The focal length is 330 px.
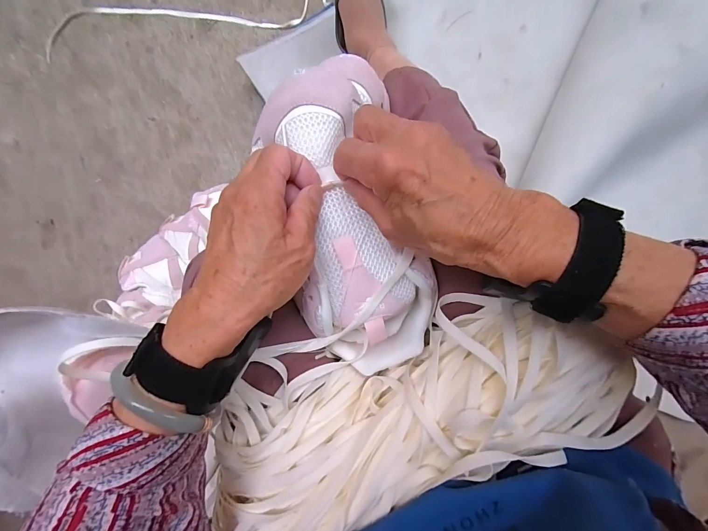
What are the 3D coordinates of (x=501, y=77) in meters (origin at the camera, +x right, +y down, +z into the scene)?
(0.263, -0.335, 0.593)

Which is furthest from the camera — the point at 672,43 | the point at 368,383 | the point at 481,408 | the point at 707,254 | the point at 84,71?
the point at 84,71

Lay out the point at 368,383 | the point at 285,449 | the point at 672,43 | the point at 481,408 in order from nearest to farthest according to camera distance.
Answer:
the point at 481,408, the point at 285,449, the point at 368,383, the point at 672,43

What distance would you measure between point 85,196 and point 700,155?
1175 mm

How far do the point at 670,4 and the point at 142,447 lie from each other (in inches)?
33.06

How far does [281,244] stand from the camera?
194 millimetres

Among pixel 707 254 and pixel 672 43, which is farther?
pixel 672 43

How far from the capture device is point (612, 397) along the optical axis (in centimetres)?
24.1

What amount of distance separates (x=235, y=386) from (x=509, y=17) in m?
0.71

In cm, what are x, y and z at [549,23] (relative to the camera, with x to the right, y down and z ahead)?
(33.5, -41.5, 57.1)

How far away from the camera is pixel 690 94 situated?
52.4 centimetres

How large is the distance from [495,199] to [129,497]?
0.25m

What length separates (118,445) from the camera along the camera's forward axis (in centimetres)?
16.8

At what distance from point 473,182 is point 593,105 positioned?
519 mm

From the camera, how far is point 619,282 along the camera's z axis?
0.16m

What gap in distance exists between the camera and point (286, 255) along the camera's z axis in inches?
7.70

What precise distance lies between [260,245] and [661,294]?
0.660 feet

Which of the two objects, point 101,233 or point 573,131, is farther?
point 101,233

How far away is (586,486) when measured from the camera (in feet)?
0.68

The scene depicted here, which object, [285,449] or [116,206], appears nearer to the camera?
[285,449]

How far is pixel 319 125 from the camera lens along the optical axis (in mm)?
239

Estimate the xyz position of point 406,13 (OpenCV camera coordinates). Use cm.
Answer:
(9.3, -44.9, 59.3)

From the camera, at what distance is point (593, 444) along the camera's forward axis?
23.6 centimetres
